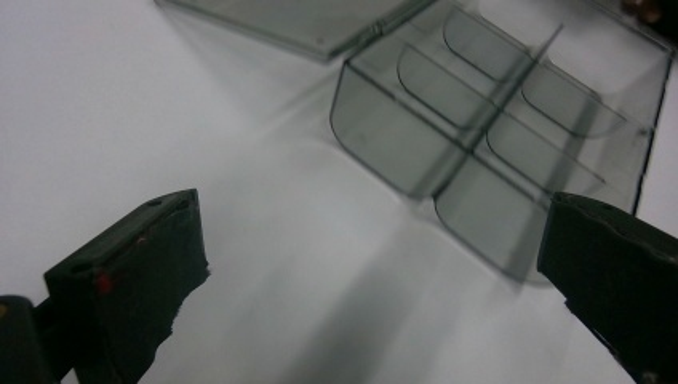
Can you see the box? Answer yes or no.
yes
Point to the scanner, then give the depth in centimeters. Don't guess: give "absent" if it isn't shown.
absent
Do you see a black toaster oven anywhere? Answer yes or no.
no
